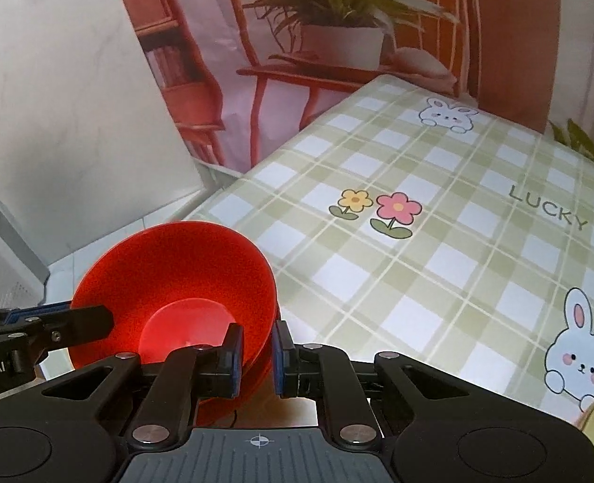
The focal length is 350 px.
Does the spot at pixel (231,380) or the spot at pixel (524,46) sit farther from the camera?
=> spot at pixel (524,46)
Need depth of the spot at pixel (261,239) from the camera. Report lengths in metres. Number only.
=> 0.313
How far off is the spot at pixel (289,1) from whoever took this picture? Report lengths in metres. Number only.
=> 0.484
From where the camera stands, is the spot at pixel (55,294) or the spot at pixel (196,35) closer?
=> spot at pixel (196,35)
Tell me the distance between the camera and the spot at pixel (367,264). Report lengths in metres. Number only.
=> 0.280
I'm wondering how far the spot at pixel (289,1) is from the spot at pixel (524,46). Report lengths in metres. Number only.
=> 0.370
Distance, the spot at pixel (196,35) to the spot at pixel (367,264)? Report lengths in metres. Number only.
=> 0.620
